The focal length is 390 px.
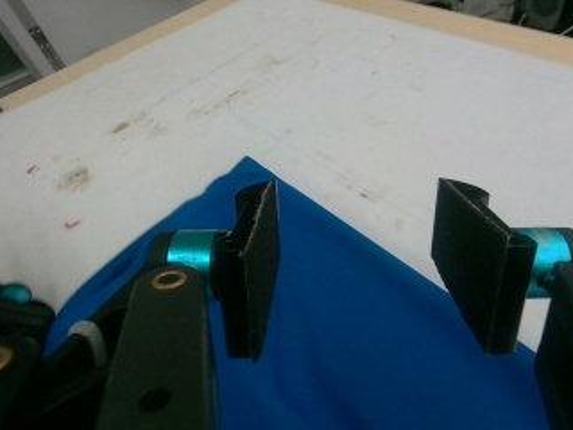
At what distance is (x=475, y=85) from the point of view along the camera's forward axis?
0.975 feet

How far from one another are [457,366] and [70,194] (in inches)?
11.55

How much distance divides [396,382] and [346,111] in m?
0.213

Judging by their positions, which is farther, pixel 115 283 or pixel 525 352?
pixel 115 283

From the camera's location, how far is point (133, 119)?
0.366m

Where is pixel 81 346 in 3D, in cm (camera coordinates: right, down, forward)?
(-3.6, 2.3, 7.1)

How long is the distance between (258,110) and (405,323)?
225 mm

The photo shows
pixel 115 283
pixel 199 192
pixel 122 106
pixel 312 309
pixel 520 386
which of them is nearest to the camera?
pixel 520 386

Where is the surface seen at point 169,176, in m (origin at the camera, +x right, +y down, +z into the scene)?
(-0.088, -0.029, 0.301)

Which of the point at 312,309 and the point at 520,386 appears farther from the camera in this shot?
the point at 312,309

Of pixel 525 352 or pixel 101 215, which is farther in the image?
pixel 101 215

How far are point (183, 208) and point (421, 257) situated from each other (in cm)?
15.8

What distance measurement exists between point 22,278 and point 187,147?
143 mm

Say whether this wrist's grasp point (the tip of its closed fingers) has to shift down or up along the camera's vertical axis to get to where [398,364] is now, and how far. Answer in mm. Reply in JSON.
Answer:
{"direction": "down", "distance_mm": 58}

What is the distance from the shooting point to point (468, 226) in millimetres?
92

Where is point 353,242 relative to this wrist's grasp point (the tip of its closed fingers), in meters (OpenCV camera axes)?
(0.020, 0.007, 0.105)

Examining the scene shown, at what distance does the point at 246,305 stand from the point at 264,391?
4.40 inches

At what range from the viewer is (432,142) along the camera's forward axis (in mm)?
264

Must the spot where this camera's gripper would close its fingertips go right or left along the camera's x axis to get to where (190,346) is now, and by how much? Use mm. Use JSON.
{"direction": "left", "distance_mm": 32}

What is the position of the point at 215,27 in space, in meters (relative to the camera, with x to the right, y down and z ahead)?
(-0.083, -0.224, 0.471)

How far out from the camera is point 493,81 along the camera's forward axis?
29.5 cm

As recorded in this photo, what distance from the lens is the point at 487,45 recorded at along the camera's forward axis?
1.086 ft

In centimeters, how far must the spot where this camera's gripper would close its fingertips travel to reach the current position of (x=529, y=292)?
4.8

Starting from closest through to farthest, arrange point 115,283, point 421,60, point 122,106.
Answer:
point 115,283 < point 421,60 < point 122,106

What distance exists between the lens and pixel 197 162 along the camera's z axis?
0.306 m

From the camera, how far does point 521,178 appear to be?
8.92 inches

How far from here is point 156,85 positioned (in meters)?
0.401
